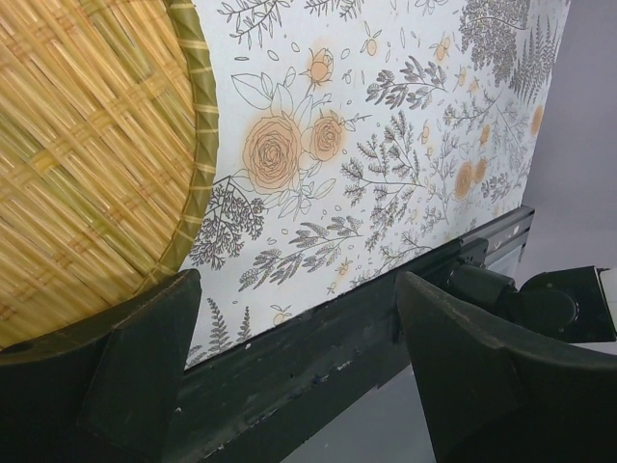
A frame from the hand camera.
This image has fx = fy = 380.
Query: Where in the image can you see a woven-straw plate?
Result: (87,164)
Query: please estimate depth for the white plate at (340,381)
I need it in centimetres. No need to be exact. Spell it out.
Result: no white plate in view
Query: Is it the spot at (565,447) or the spot at (354,324) that's closer to the camera?
Result: the spot at (565,447)
